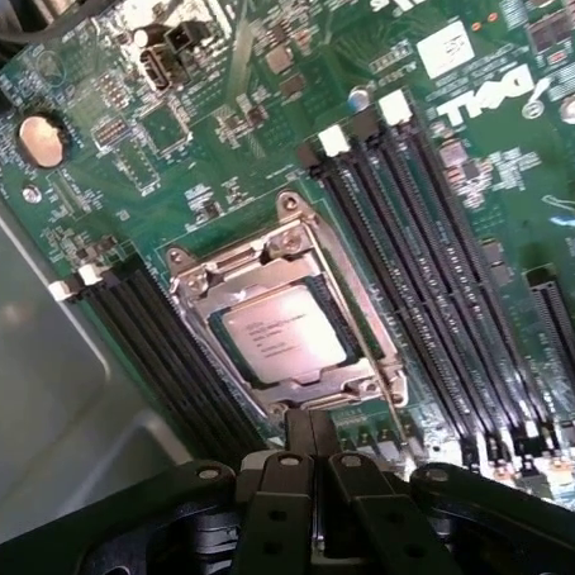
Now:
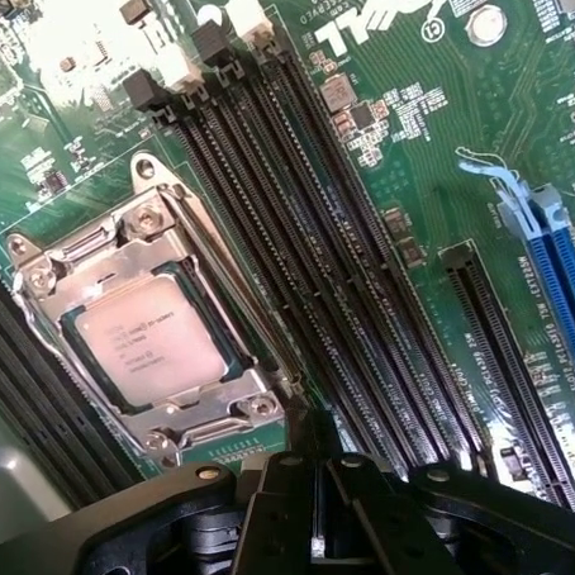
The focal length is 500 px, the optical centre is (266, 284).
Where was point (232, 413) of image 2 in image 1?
[344, 390]
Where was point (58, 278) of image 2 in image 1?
[210, 284]
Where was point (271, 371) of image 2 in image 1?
[379, 359]
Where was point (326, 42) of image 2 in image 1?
[445, 115]
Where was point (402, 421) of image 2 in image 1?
[482, 398]
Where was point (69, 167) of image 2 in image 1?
[224, 199]
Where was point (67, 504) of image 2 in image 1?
[194, 456]
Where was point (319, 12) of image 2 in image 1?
[442, 93]
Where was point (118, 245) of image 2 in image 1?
[263, 261]
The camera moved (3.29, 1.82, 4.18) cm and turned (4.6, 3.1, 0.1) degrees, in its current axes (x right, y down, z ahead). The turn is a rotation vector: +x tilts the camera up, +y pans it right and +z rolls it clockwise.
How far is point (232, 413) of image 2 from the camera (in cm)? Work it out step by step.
Same point in image 1: (344, 390)
Lens distortion: small
Corrected for the turn = (344, 390) rotated by (-4.6, -3.1, -0.1) degrees = (318, 432)
Disparity in x = 318 - 232 = 86 px
Pixels from centre = 318 - 266 = 52 px
Depth = (focal length × move right - pixels from centre × move ahead) / disparity = (500 × 3.29 - 52 × 4.18) / 86 = (1645 - 217.36) / 86 = 1427.64 / 86 = 16.6 cm
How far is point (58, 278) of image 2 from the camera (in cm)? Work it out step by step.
Same point in image 1: (210, 284)
Lens distortion: small
Corrected for the turn = (210, 284) rotated by (-4.6, -3.1, -0.1) degrees = (182, 325)
Disparity in x = 182 - 58 = 124 px
Pixels from centre = 182 - 266 = -84 px
Depth = (focal length × move right - pixels from centre × move ahead) / disparity = (500 × 3.29 - (-84) × 4.18) / 124 = (1645 - (-351.12)) / 124 = 1996.12 / 124 = 16.1 cm
